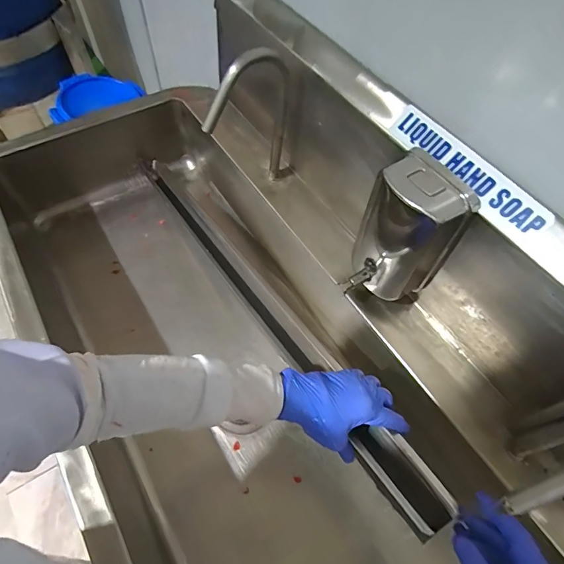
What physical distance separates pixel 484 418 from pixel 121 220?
85.8 centimetres

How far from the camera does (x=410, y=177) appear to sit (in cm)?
47.1

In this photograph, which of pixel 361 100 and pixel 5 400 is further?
pixel 361 100

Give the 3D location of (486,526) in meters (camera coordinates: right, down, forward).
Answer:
(0.210, 0.252, 0.398)

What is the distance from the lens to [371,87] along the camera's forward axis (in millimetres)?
543

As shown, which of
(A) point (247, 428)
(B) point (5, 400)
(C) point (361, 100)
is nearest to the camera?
(B) point (5, 400)

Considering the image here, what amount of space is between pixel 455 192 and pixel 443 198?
1.8 cm

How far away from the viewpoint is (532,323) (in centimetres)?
49.8

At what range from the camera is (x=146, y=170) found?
3.267 ft

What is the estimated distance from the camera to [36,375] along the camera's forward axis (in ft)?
0.972

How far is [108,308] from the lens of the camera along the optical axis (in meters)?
0.831

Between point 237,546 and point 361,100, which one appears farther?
point 237,546

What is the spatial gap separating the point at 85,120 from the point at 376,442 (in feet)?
2.794

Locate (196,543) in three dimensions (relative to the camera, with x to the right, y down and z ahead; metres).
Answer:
(-0.202, 0.621, 0.920)

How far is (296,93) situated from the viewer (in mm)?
641

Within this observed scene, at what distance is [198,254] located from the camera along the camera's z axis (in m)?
0.927

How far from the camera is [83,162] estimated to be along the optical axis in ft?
2.929

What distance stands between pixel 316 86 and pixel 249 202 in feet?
1.230

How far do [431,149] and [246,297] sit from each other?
1.834 ft

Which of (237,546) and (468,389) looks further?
(237,546)

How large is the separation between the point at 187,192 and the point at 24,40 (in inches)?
35.37

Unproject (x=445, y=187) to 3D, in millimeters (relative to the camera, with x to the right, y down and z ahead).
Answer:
(195, -113, 462)

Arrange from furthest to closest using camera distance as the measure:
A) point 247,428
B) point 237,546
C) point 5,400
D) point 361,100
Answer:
point 237,546, point 247,428, point 361,100, point 5,400
